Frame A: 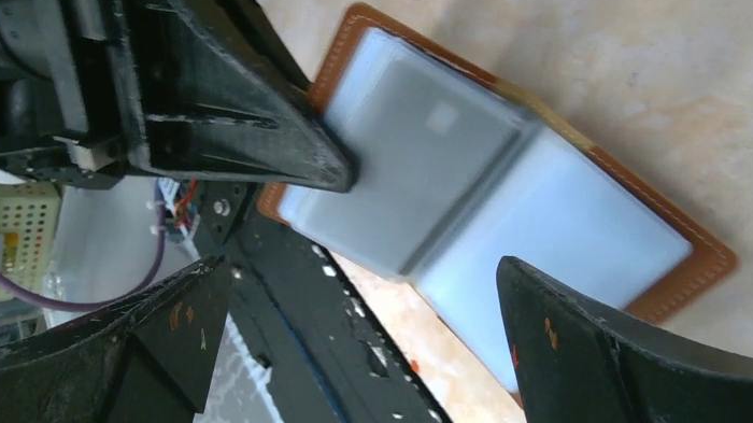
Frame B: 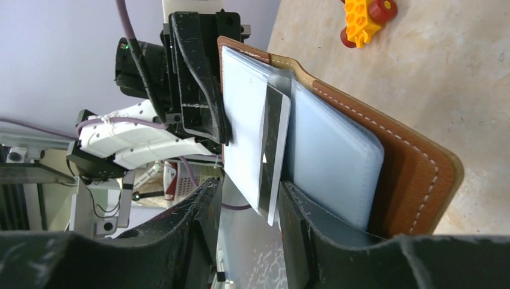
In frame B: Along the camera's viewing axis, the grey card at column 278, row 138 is 12.7 centimeters out.
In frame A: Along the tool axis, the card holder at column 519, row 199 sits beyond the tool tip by 2.9 centimeters.
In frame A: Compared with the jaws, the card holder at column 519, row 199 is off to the right.
